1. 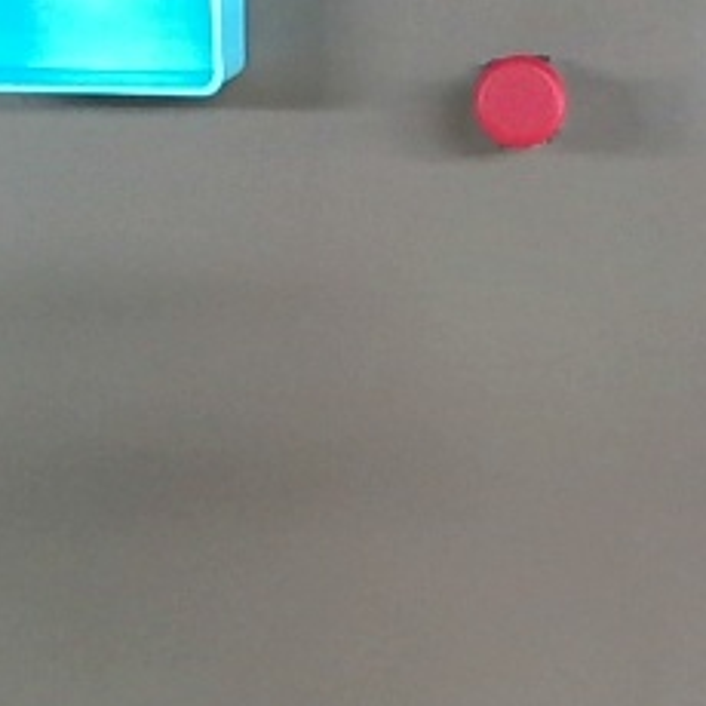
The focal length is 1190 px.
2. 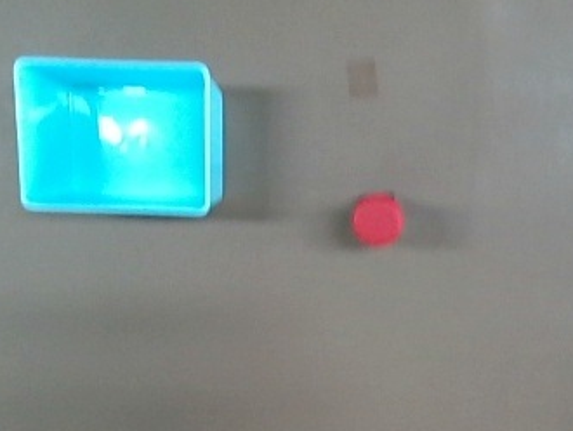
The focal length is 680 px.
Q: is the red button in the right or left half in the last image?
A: Right
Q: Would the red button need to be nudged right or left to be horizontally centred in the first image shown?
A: Left
